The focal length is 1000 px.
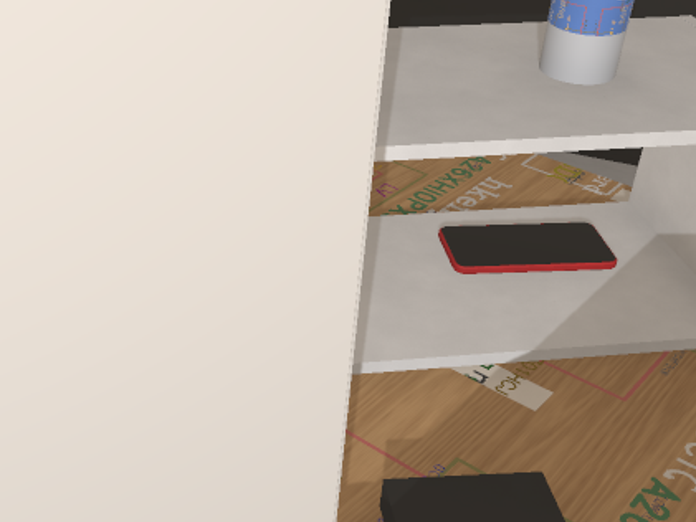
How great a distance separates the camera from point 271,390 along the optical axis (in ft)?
1.326

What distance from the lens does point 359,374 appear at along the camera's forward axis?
2.706ft

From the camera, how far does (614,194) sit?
3.651ft

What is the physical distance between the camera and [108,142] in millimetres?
323

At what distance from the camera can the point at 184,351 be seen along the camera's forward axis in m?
0.380

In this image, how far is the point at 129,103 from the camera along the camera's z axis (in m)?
0.318

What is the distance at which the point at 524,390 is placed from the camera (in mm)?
826

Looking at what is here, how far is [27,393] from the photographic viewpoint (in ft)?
1.207
